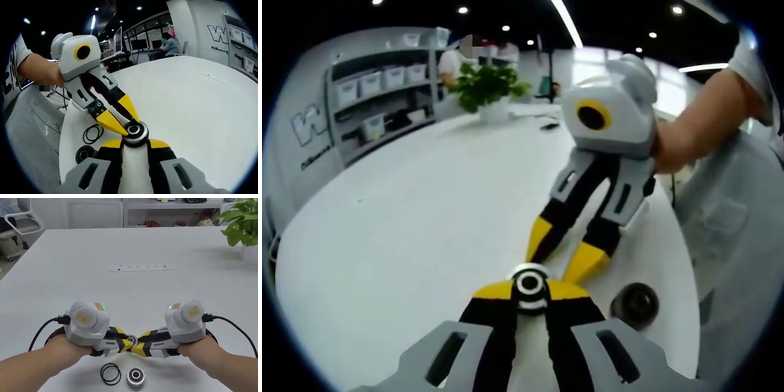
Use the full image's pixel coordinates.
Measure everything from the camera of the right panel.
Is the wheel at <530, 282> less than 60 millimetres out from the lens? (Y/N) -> N
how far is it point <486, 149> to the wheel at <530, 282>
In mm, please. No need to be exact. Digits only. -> 377
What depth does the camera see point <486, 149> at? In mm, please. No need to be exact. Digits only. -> 429
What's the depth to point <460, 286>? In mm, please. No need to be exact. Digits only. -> 137
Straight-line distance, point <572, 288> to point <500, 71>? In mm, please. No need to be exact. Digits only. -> 785
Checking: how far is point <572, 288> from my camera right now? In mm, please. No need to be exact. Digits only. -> 93
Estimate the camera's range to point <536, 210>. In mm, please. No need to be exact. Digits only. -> 225
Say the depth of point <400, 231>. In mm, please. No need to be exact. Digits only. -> 191
